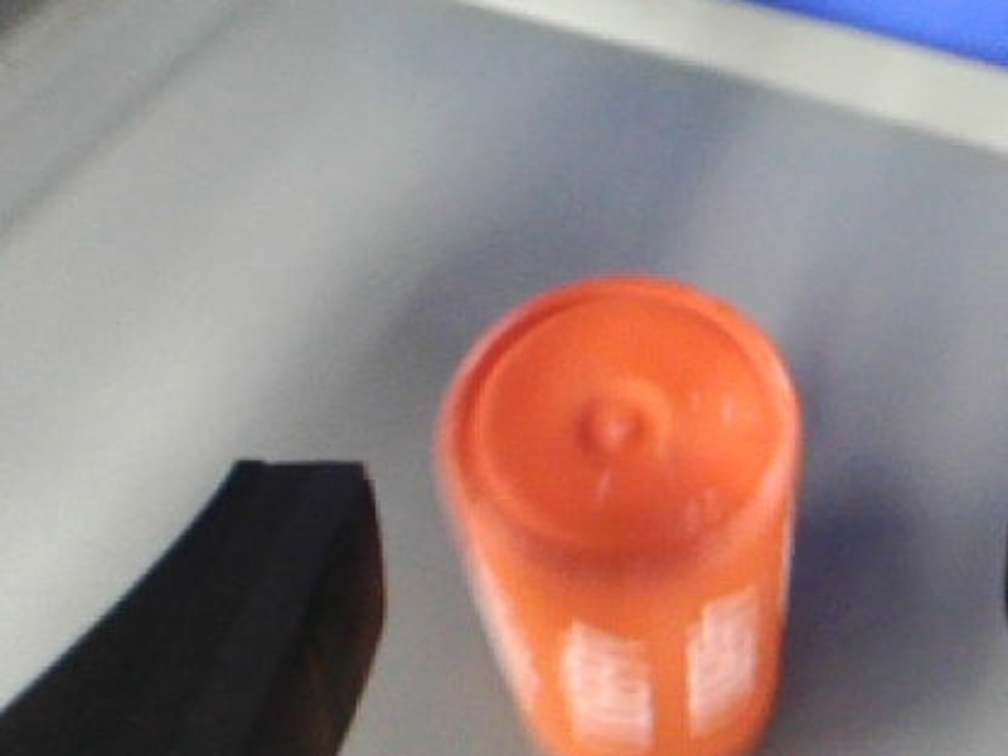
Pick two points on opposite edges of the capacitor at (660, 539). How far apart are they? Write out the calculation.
Physical size ≈ 4.4 cm
Edges: (452, 520), (790, 552)
Size in pixels = √((790 − 452)² + (552 − 520)²) = 340 px
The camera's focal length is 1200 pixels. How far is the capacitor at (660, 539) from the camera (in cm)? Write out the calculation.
Distance from the camera = focal length × physical size ÷ size in pixels = 1200 × 4.4 ÷ 340 = 15.5 cm
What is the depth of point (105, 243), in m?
0.282
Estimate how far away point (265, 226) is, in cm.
28.2
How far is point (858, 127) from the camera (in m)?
0.293
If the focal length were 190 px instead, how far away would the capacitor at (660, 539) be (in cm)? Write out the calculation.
Distance from the camera = focal length × physical size ÷ size in pixels = 190 × 4.4 ÷ 340 = 2.5 cm
